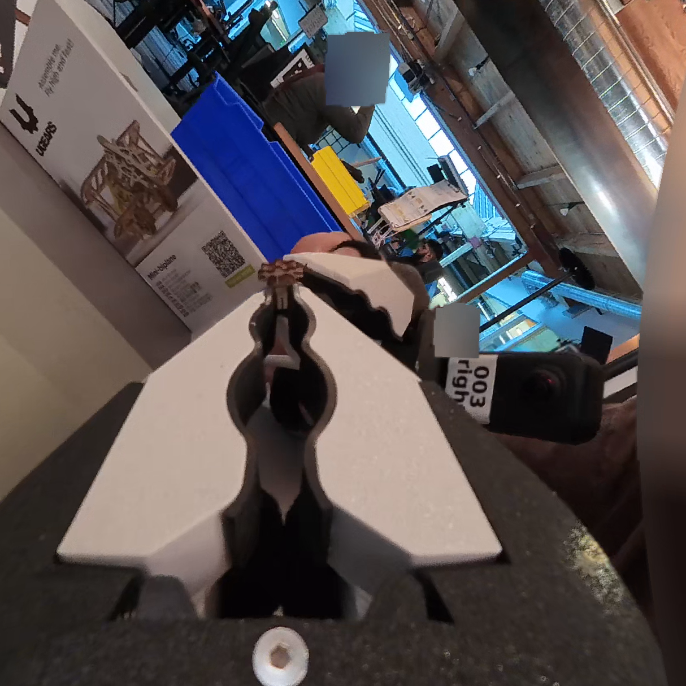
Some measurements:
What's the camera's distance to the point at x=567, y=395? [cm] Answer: Approximately 23.7 cm.
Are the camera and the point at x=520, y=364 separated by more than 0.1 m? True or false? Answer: True
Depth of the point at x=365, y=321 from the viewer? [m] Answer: The camera is 0.216 m from the point at x=365, y=321.
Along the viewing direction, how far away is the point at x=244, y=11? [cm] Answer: 464.4 cm or so.
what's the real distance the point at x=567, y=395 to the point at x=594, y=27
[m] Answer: That's roughly 4.067 m.
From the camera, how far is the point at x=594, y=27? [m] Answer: Maybe 3.314 m.
